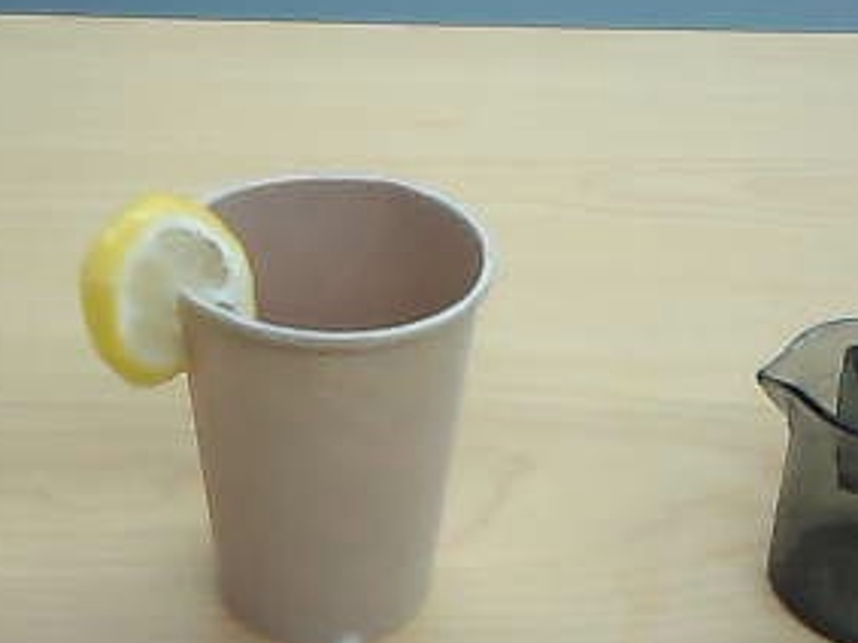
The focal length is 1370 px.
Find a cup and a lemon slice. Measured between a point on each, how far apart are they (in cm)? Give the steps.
Cup: pixel (328, 392), depth ≈ 27.9 cm
Lemon slice: pixel (168, 247), depth ≈ 28.6 cm
Difference in the image plane ≈ 4.5 cm
Depth difference = 28.6 − 27.9 = 0.7 cm
Straight-line distance = √(difference in the image plane² + depth difference²) = √(4.5² + 0.7²) = 4.6 cm
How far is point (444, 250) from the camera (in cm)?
32.3
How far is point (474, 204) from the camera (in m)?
0.535
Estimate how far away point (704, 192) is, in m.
0.552
